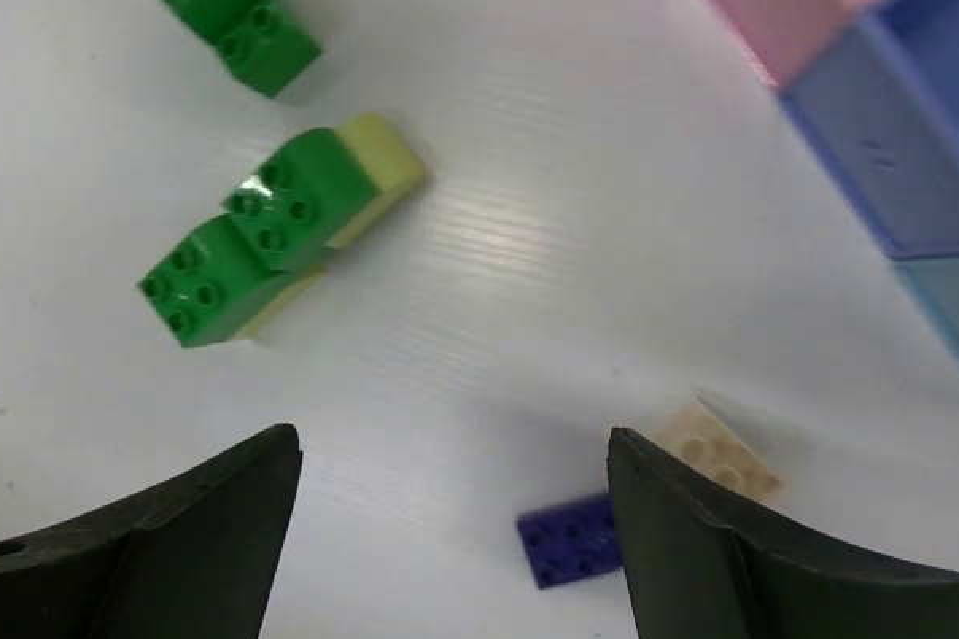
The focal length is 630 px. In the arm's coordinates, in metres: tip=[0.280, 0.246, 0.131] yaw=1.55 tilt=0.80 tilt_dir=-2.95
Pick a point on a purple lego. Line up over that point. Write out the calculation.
Purple lego: at (568, 539)
Where the gripper would land: (523, 381)
Offset right in the picture ≈ 0.021 m
Offset up in the picture ≈ -0.064 m
Picture right, in the arm's axes = (cos(yaw), sin(yaw)) = (cos(1.55), sin(1.55)) = (0.021, 1.000)
Picture up, in the arm's axes = (-sin(yaw), cos(yaw)) = (-1.000, 0.021)
Move = offset right × picture right + offset up × picture up = 0.021 × (0.021, 1.000) + (-0.064) × (-1.000, 0.021) = (0.064, 0.020) m
New position = tip + move = (0.280, 0.246) + (0.064, 0.020) = (0.344, 0.266) m
Length of the move = √(0.064² + 0.020²) = 0.067 m
Lined up before the move (within 0.02 m)? 0.067 ≥ 0.02, so no
